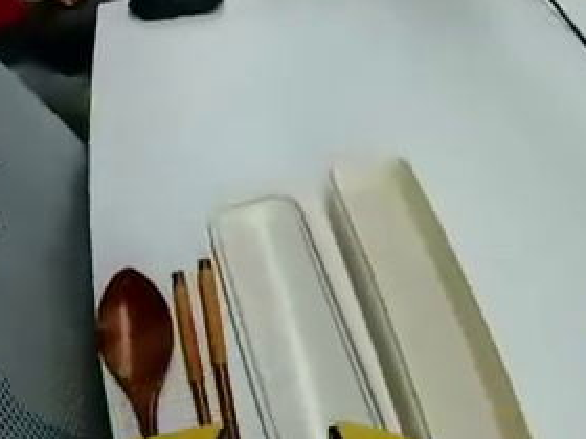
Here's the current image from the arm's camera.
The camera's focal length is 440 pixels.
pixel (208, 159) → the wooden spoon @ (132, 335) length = 13.5 cm
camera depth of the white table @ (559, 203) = 29.0 cm
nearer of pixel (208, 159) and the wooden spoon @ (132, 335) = the wooden spoon @ (132, 335)
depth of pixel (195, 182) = 28.1 cm
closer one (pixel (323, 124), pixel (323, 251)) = pixel (323, 251)
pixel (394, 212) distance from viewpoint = 27.2 cm
